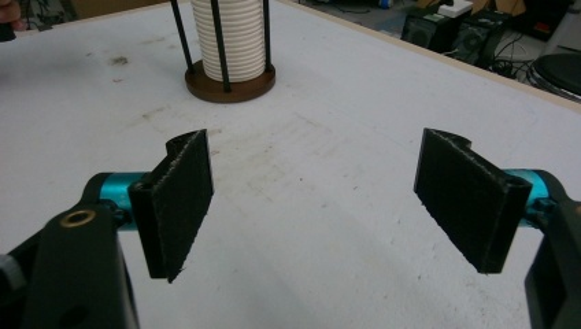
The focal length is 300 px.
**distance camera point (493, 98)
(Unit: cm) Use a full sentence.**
From the viewpoint of this photo, point (493, 98) is 34.8 cm away.

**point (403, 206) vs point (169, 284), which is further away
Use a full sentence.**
Given point (403, 206) and point (169, 284), the farther one from the lens is point (403, 206).

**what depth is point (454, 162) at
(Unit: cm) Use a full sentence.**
From the viewpoint of this photo, point (454, 162) is 8.9 cm away.

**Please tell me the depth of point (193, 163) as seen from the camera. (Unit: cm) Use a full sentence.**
The estimated depth of point (193, 163) from the camera is 9.5 cm.

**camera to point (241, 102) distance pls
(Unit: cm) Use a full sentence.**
The distance from the camera to point (241, 102) comes out to 32.9 cm.

